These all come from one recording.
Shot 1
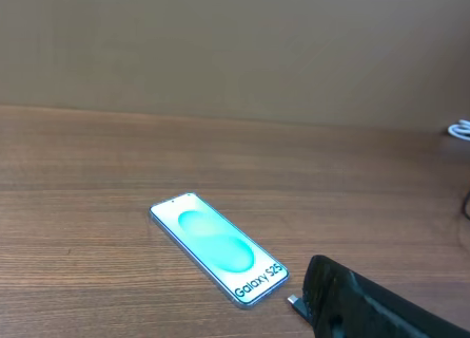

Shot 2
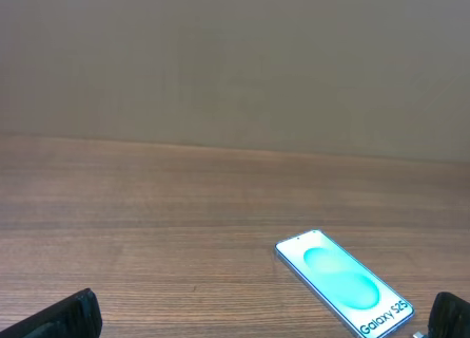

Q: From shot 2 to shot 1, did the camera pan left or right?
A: right
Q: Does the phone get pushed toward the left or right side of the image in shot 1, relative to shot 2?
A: left
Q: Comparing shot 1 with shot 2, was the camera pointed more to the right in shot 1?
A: yes
